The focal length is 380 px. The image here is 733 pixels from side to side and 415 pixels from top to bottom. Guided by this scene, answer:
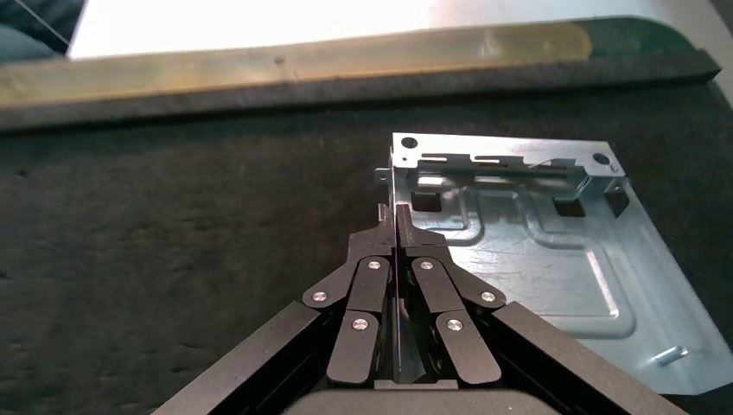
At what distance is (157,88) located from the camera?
25.6 centimetres

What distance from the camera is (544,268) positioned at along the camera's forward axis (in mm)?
169

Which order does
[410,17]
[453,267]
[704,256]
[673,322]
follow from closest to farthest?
[453,267]
[673,322]
[704,256]
[410,17]

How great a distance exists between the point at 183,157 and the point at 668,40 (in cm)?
34.1

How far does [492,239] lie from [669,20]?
255 mm

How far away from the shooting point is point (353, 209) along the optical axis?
0.213 m

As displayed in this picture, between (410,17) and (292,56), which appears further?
(410,17)

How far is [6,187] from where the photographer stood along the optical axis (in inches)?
9.24

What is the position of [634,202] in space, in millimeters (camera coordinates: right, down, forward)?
(125, -4, 176)

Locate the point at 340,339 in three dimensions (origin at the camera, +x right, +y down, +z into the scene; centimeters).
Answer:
(-0.6, 2.8, 8.3)

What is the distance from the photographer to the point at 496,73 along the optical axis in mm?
244

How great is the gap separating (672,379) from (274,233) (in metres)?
0.186

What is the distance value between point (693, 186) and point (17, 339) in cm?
36.7

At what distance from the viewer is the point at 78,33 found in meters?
0.335

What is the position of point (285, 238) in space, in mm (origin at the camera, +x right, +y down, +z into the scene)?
(-45, 15, 206)

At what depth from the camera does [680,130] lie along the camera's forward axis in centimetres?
22.5

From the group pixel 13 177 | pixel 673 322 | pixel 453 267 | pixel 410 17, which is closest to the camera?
pixel 453 267

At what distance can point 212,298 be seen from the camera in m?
0.193

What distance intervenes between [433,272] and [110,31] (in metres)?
0.388

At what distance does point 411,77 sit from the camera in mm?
247

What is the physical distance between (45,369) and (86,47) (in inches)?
10.97

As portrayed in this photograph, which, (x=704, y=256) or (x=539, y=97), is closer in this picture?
(x=704, y=256)

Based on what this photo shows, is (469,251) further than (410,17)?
No
